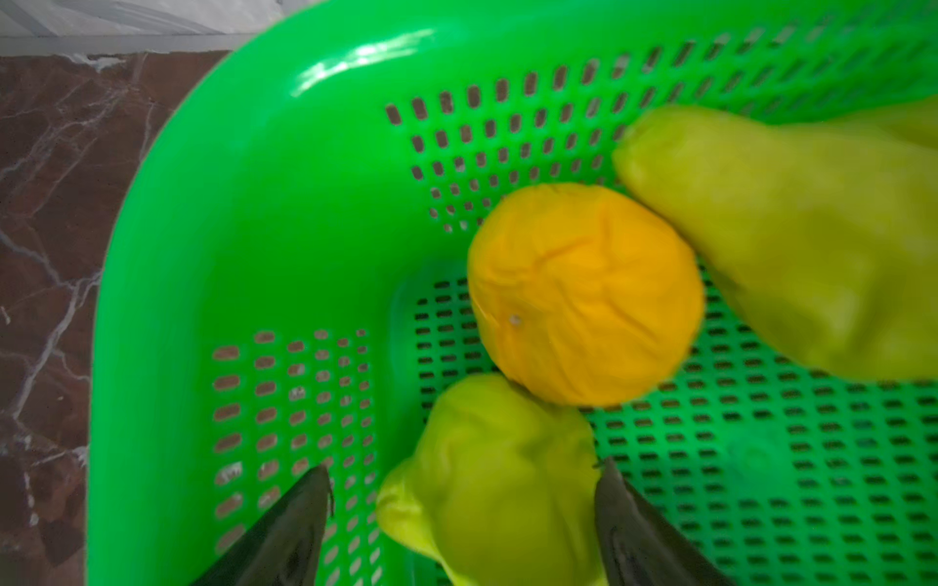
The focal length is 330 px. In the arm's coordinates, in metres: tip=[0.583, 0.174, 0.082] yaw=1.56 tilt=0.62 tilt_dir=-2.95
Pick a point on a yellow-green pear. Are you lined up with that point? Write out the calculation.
Yellow-green pear: at (499, 482)
Going straight down, the gripper lands at: (460, 483)
Gap right in the image ≈ 0.011 m
Gap up in the image ≈ 0.004 m
Image right, in the arm's axes = (cos(yaw), sin(yaw)) = (cos(1.56), sin(1.56)) = (0.011, 1.000)
Image up, in the arm's axes = (-sin(yaw), cos(yaw)) = (-1.000, 0.011)
Move = gap right · image right + gap up · image up = 0.011 · (0.011, 1.000) + 0.004 · (-1.000, 0.011) = (-0.004, 0.011) m
New position = tip + move = (0.583, 0.174) + (-0.004, 0.011) = (0.579, 0.185) m
Distance to move = √((-0.004)² + 0.011²) = 0.012 m
Lined up (within 0.02 m)? 0.012 < 0.02, so yes
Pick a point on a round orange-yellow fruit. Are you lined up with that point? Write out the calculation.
Round orange-yellow fruit: at (584, 295)
Going straight down, the gripper lands at: (460, 483)
Gap right in the image ≈ 0.033 m
Gap up in the image ≈ 0.049 m
Image right, in the arm's axes = (cos(yaw), sin(yaw)) = (cos(1.56), sin(1.56)) = (0.011, 1.000)
Image up, in the arm's axes = (-sin(yaw), cos(yaw)) = (-1.000, 0.011)
Move = gap right · image right + gap up · image up = 0.033 · (0.011, 1.000) + 0.049 · (-1.000, 0.011) = (-0.049, 0.034) m
New position = tip + move = (0.583, 0.174) + (-0.049, 0.034) = (0.534, 0.208) m
Distance to move = √((-0.049)² + 0.034²) = 0.060 m
Lined up (within 0.02 m)? 0.060 ≥ 0.02, so no
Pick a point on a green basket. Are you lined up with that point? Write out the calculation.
Green basket: at (244, 213)
Going straight down, the gripper lands at: (460, 483)
Gap right in the image ≈ -0.056 m
Gap up in the image ≈ 0.069 m
Image right, in the arm's axes = (cos(yaw), sin(yaw)) = (cos(1.56), sin(1.56)) = (0.011, 1.000)
Image up, in the arm's axes = (-sin(yaw), cos(yaw)) = (-1.000, 0.011)
Move = gap right · image right + gap up · image up = -0.056 · (0.011, 1.000) + 0.069 · (-1.000, 0.011) = (-0.070, -0.055) m
New position = tip + move = (0.583, 0.174) + (-0.070, -0.055) = (0.513, 0.119) m
Distance to move = √((-0.070)² + (-0.055)²) = 0.089 m
Lined up (within 0.02 m)? 0.089 ≥ 0.02, so no
